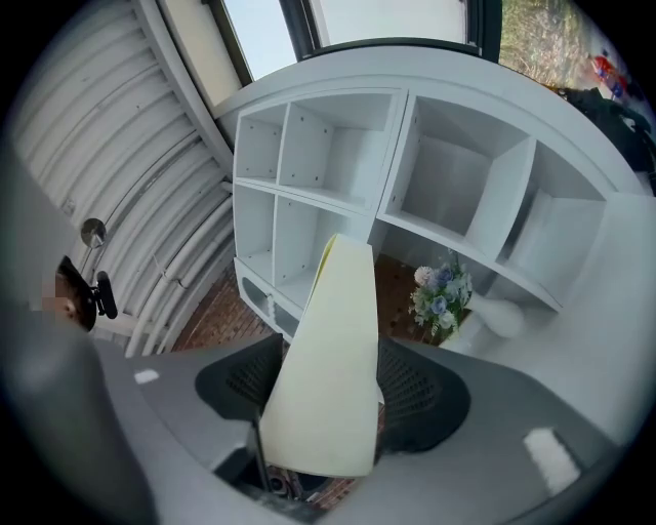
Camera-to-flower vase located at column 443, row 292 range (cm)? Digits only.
32.1
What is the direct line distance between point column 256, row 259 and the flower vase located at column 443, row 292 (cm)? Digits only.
81.5
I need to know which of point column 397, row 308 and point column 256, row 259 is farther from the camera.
point column 397, row 308
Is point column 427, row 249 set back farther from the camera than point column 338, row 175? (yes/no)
yes
